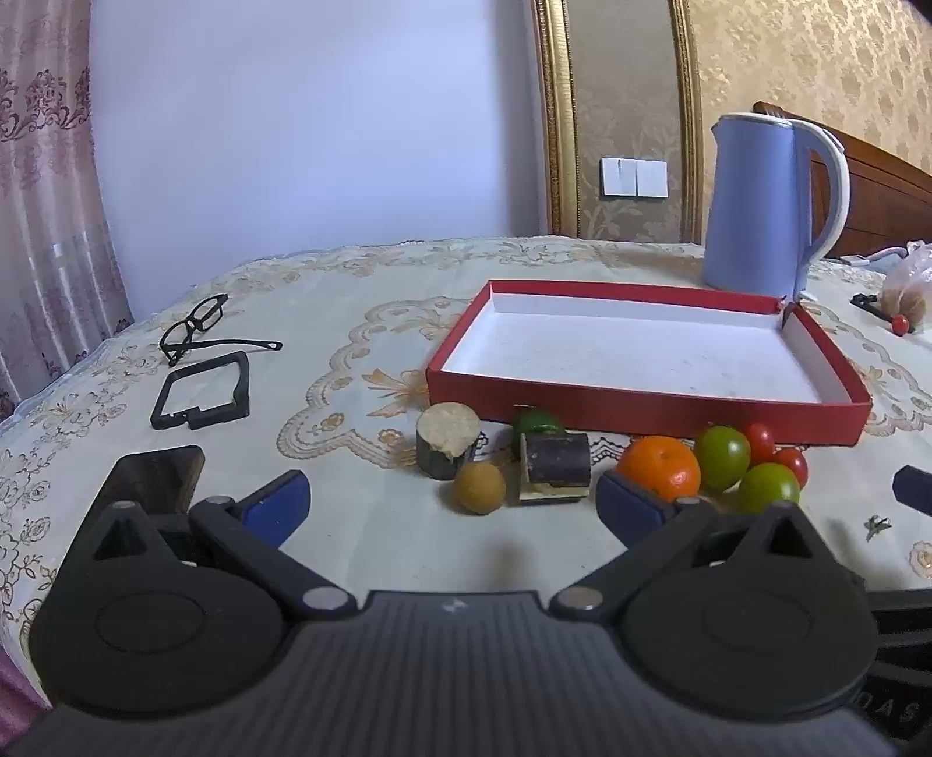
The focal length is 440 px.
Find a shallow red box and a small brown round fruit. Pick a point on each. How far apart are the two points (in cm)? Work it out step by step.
Shallow red box: pixel (622, 358), depth ≈ 33.4 cm
Small brown round fruit: pixel (480, 482), depth ≈ 20.5 cm
Offset in the image plane ≈ 13.9 cm
Depth offset = 33.4 - 20.5 = 12.9 cm
Straight-line distance = √(offset in the image plane² + depth offset²) = √(13.9² + 12.9²) = 19.0 cm
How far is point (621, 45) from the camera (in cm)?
74.7
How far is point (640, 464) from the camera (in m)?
0.19
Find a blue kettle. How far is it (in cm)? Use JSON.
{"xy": [762, 248], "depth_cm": 40.4}
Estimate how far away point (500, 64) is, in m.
0.84
